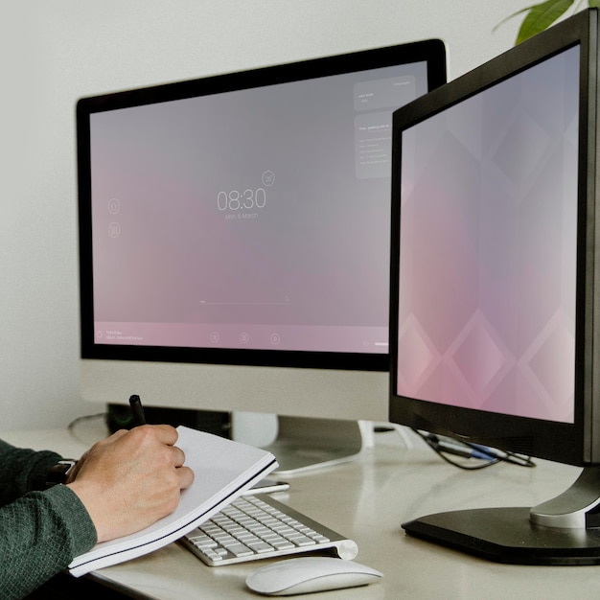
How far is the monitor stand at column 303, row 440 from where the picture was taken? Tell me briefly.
Depth: 168.4 cm.
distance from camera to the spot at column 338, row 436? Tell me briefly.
Roughly 164.8 cm.
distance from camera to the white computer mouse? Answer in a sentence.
I'd say 97.3 cm.
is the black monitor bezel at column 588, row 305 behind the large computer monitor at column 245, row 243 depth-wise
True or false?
false
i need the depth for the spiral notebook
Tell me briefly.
About 113.2 cm.
